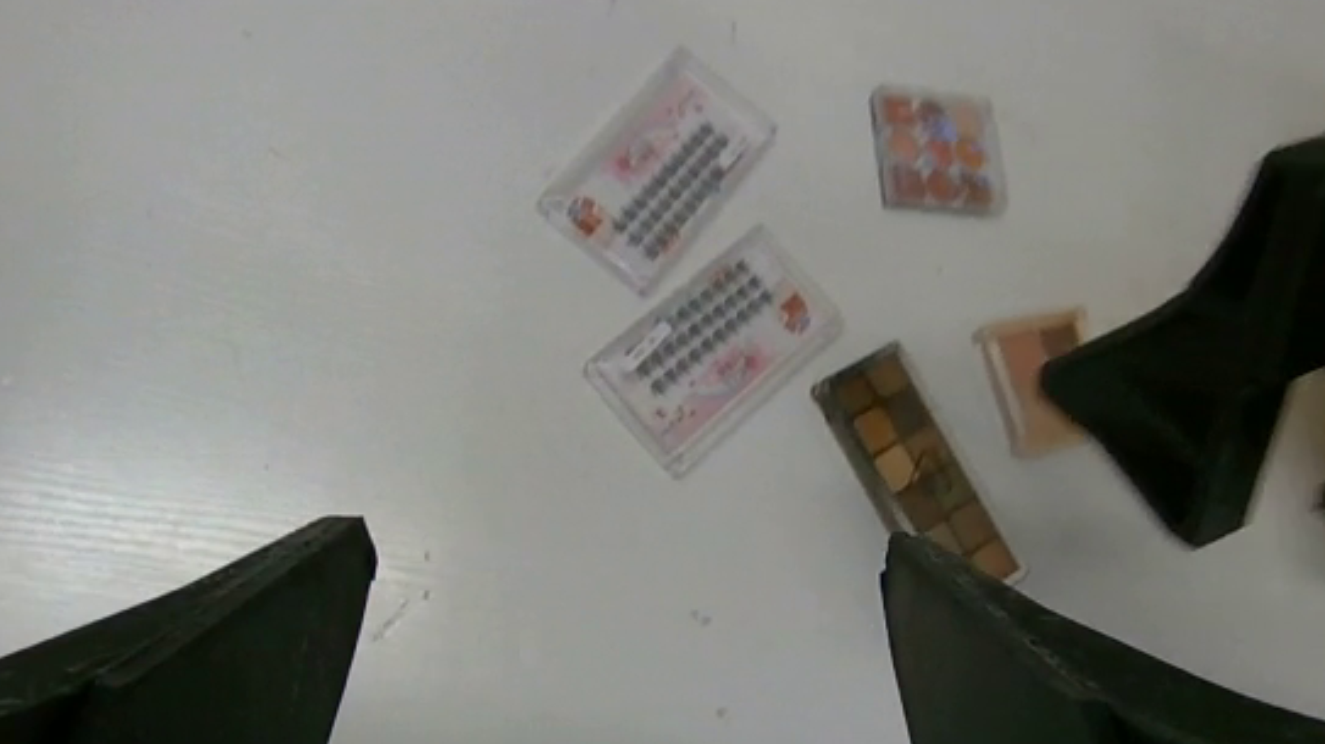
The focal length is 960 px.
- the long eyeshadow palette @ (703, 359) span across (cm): 6.4
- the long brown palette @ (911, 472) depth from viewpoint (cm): 45.5
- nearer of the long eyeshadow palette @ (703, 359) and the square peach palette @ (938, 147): long eyeshadow palette
